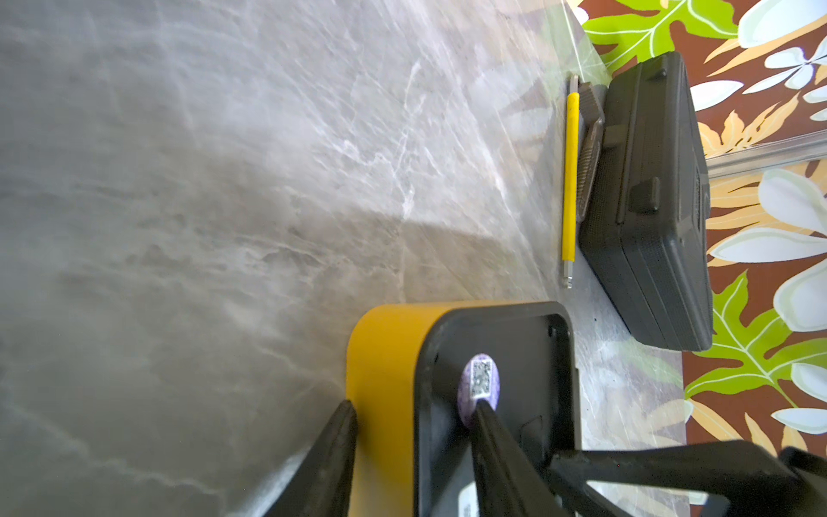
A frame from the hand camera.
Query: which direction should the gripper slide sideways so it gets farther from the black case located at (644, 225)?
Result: Left
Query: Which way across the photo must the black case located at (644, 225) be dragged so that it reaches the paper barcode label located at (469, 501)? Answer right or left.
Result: Left
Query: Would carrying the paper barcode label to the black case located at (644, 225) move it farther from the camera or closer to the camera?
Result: Farther
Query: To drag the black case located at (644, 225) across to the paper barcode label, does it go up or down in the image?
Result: Down
